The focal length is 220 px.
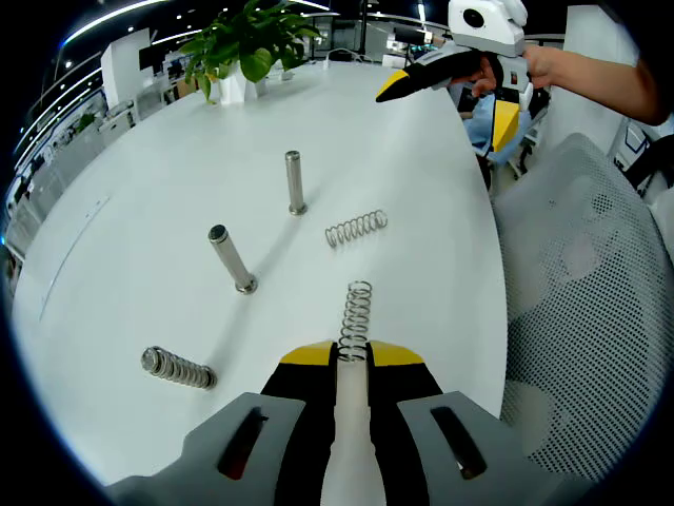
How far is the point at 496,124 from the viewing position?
0.121 metres

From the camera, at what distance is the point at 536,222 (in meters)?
0.169

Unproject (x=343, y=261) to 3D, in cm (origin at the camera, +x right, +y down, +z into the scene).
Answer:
(-0.1, 1.2, 16.9)

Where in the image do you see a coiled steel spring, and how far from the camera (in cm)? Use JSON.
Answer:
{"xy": [356, 314], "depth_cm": 14.3}

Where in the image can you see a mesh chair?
(578,317)

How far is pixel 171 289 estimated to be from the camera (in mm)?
139

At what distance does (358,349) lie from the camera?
0.125 metres

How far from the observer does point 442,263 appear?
0.174 metres

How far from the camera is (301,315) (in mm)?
140

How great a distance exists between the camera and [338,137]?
0.996 ft

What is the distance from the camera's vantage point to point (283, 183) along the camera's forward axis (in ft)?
0.736

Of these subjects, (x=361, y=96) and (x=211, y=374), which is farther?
(x=361, y=96)

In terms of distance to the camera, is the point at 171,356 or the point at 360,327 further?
the point at 360,327

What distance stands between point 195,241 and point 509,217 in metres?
0.333

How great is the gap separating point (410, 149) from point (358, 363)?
11.46 inches

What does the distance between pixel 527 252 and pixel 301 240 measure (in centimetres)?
22.2

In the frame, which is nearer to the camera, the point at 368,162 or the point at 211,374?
the point at 211,374

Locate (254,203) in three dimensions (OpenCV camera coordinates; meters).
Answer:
(-0.089, -0.042, 0.203)

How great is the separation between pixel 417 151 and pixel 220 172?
0.899ft
